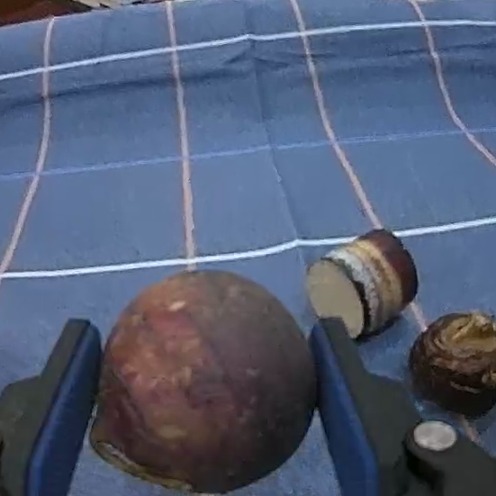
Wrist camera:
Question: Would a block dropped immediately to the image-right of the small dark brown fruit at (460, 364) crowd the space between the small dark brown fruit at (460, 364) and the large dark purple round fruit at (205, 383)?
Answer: No

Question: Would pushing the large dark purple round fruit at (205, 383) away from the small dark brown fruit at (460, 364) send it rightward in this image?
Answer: No

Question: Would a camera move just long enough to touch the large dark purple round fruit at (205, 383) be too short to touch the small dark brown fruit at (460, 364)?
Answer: Yes

